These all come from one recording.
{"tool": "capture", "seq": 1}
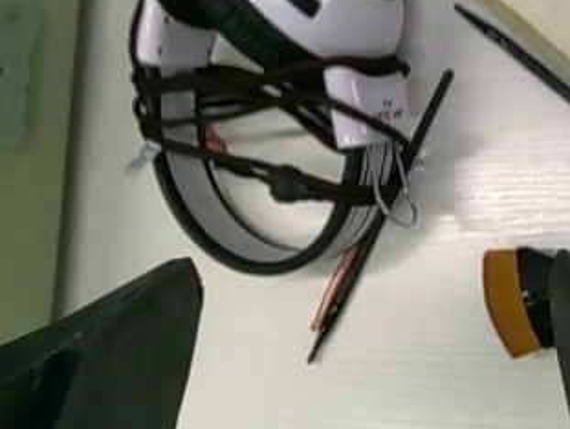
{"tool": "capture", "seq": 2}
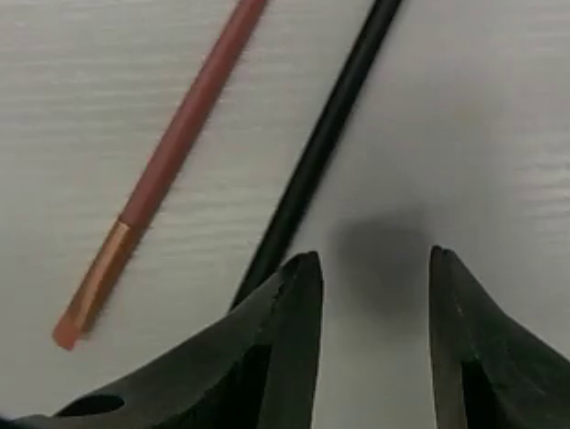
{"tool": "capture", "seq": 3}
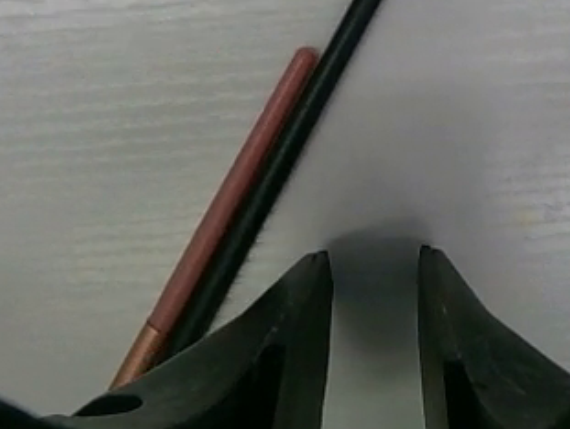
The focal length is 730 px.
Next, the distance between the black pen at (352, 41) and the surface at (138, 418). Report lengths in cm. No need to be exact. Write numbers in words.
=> Nine centimetres.
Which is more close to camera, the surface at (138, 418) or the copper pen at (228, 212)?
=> The surface at (138, 418).
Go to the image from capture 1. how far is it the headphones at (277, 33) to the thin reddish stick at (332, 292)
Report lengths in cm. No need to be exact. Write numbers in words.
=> Fourteen centimetres.
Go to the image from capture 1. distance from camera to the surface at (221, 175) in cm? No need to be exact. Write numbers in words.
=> Forty-two centimetres.
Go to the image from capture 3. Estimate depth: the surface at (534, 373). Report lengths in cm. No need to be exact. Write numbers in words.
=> Eight centimetres.
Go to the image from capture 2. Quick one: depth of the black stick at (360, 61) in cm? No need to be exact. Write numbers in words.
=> Fourteen centimetres.
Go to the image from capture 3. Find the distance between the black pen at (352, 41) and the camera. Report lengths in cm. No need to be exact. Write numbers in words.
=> Fourteen centimetres.
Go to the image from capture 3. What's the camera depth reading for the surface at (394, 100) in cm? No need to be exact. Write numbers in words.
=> Fourteen centimetres.
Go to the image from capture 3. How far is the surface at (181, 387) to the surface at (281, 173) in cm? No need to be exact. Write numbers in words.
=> Seven centimetres.
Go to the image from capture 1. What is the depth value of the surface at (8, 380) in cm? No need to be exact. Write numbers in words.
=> Nine centimetres.
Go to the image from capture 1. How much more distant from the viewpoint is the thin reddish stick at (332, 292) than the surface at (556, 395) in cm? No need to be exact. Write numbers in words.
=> Seven centimetres.
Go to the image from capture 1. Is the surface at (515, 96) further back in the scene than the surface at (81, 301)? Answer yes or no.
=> No.
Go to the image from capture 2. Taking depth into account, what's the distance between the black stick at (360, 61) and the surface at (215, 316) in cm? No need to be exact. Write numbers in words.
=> Seven centimetres.
